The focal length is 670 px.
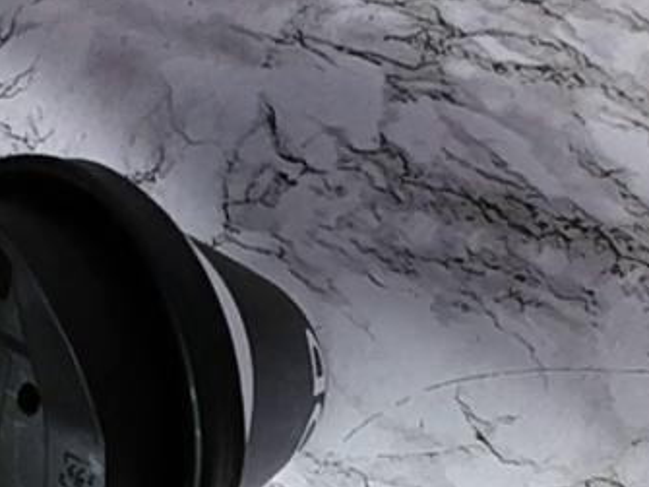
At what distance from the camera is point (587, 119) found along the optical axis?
0.640ft

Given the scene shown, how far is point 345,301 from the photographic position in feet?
0.679

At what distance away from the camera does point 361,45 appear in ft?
0.707

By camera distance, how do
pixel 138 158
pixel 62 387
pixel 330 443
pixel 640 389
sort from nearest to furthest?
1. pixel 62 387
2. pixel 640 389
3. pixel 330 443
4. pixel 138 158

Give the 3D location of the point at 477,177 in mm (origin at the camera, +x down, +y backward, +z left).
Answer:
(-20, -201, -47)

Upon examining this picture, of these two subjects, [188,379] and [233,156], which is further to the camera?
[233,156]

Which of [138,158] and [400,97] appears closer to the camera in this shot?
[400,97]

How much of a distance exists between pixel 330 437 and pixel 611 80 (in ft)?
0.471

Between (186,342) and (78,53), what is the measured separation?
0.191 meters

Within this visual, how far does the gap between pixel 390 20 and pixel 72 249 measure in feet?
0.507

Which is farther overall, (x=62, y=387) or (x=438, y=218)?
(x=438, y=218)

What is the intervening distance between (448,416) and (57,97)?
0.608 ft

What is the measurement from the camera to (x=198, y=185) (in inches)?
8.81

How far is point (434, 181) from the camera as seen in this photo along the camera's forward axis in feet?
0.671

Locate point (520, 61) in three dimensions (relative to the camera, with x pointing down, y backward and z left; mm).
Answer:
(-58, -202, -62)

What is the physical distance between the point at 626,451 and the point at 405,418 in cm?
6.9

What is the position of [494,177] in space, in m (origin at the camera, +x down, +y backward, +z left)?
(-0.020, -0.200, -0.052)

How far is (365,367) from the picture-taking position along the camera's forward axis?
20.3cm

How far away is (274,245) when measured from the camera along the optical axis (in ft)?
0.704

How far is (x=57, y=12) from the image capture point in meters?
0.250

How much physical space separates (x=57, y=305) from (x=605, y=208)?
162 mm

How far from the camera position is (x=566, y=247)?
192 mm

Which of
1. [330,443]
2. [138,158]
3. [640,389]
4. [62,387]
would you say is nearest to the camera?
[62,387]
